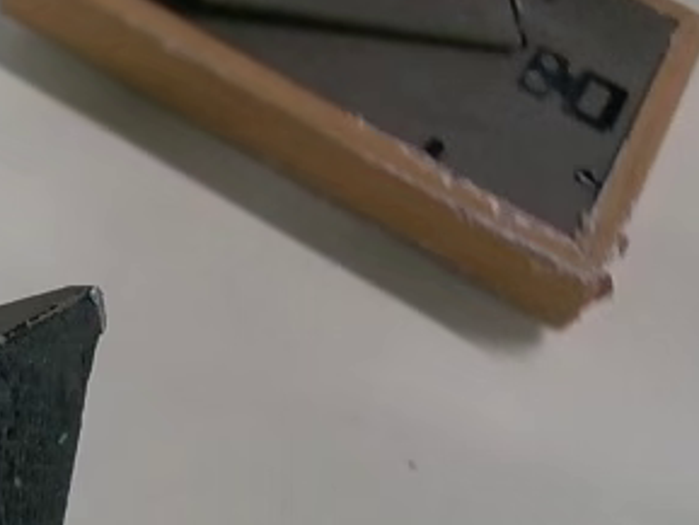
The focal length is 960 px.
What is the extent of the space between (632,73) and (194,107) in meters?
0.123

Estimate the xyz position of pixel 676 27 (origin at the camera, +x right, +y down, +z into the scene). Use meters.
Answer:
(0.096, -0.069, 0.280)

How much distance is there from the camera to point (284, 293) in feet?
0.713

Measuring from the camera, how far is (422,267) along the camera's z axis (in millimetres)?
232

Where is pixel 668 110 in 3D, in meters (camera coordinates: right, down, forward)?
(0.087, -0.042, 0.260)

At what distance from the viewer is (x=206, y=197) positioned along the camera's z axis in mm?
227

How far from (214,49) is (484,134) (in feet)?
0.226

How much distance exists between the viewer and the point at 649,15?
0.281m

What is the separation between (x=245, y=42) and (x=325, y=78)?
2.1 cm

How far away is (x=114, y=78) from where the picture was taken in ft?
0.774

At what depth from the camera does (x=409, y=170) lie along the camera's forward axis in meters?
0.219

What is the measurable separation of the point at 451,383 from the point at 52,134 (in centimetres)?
11.0

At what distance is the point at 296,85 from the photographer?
226 millimetres

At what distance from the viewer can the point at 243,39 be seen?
9.04 inches

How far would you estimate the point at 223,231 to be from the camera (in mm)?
223

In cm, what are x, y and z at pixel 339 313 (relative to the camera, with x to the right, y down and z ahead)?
(-0.2, 1.1, 21.8)

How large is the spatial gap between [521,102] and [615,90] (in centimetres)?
3.1

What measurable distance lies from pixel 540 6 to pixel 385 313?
11.0 cm
